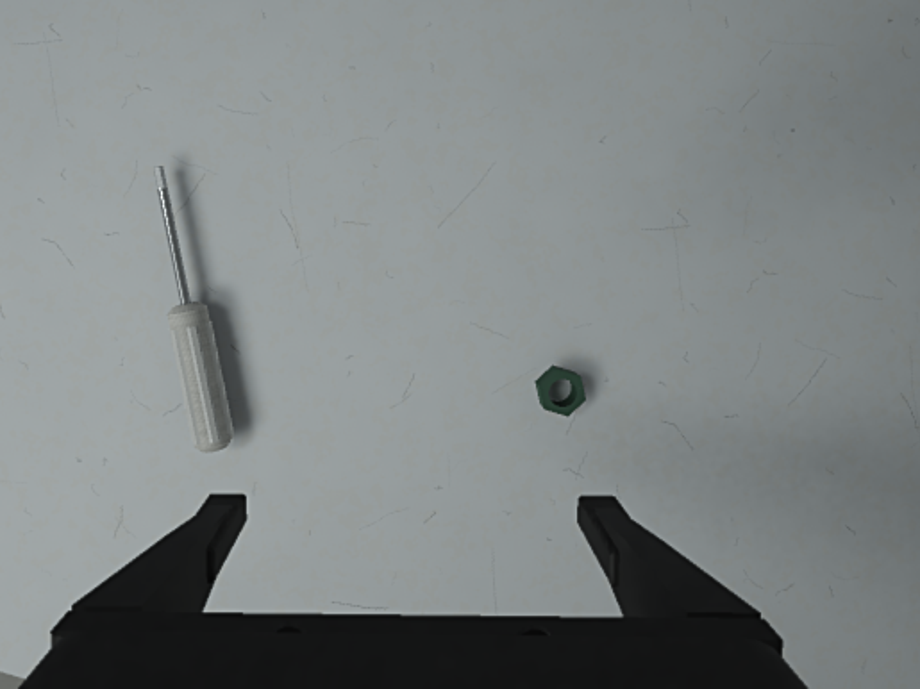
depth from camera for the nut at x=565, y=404 around 0.315 meters
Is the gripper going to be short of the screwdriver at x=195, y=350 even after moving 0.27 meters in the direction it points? no
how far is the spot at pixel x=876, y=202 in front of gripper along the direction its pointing around 0.167 meters
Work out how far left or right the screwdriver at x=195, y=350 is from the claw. left by 0.094 meters
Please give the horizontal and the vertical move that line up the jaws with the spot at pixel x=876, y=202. right by 0.213 meters / up by 0.074 meters
